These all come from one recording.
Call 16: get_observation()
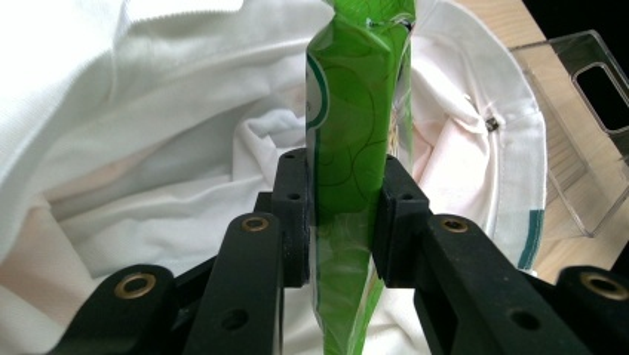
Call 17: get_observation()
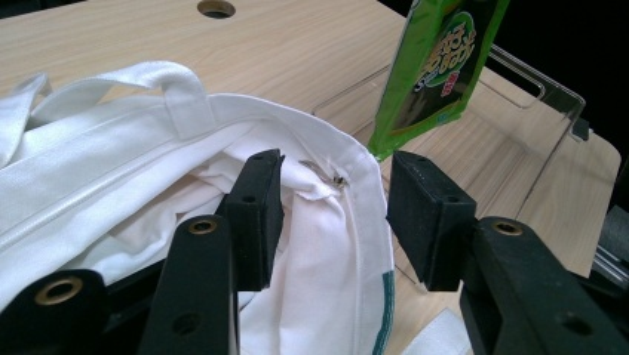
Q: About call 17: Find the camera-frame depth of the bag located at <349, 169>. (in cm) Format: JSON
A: {"answer_cm": 20.4}
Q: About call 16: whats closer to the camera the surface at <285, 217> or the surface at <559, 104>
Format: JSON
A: {"answer": "surface at <285, 217>"}
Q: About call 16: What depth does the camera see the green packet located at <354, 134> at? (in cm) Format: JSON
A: {"answer_cm": 8.1}
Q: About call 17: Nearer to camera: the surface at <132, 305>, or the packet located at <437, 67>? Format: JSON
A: {"answer": "surface at <132, 305>"}
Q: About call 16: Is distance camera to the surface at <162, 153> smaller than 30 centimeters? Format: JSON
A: {"answer": true}
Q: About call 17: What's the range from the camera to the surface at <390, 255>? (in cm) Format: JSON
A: {"answer_cm": 16.5}
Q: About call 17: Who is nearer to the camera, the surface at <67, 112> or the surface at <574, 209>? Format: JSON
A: {"answer": "surface at <67, 112>"}
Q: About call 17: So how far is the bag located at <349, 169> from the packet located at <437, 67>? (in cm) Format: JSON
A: {"answer_cm": 9.3}
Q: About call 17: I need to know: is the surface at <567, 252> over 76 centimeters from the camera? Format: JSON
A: {"answer": false}
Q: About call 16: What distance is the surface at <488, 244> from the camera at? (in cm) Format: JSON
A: {"answer_cm": 6.9}
